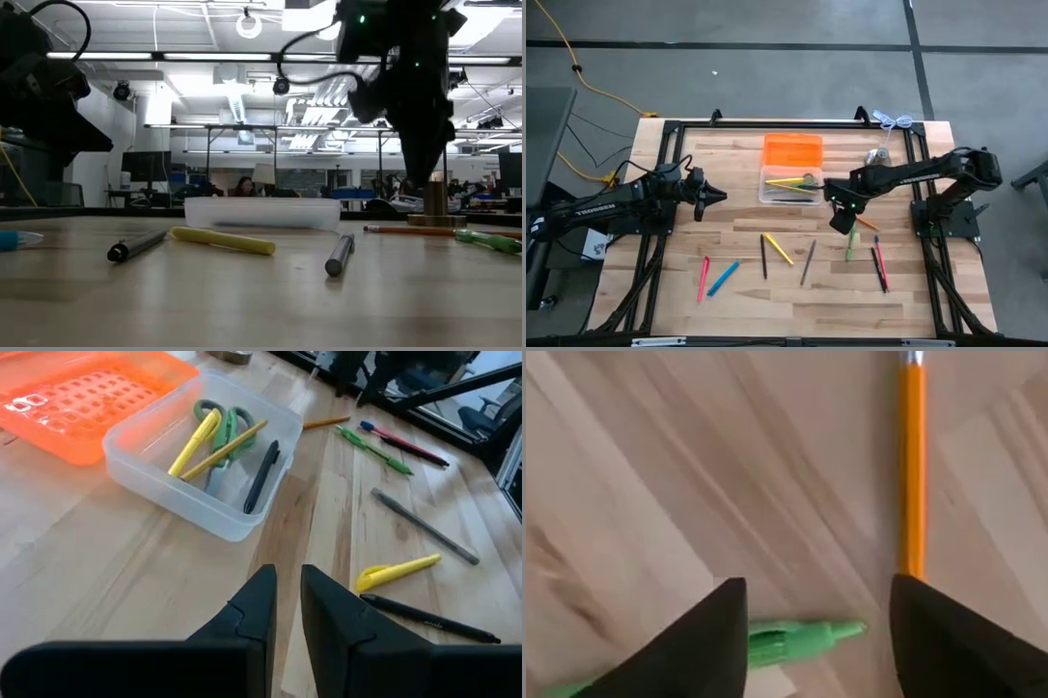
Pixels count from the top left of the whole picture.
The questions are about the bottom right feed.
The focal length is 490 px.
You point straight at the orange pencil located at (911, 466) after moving 0.034 meters right and 0.015 meters up.
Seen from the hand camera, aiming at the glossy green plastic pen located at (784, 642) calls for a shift down.
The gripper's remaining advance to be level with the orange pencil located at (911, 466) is 0.053 meters.
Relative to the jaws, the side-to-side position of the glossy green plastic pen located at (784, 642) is 0.005 meters left.
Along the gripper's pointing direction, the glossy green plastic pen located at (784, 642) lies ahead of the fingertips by 0.051 meters.
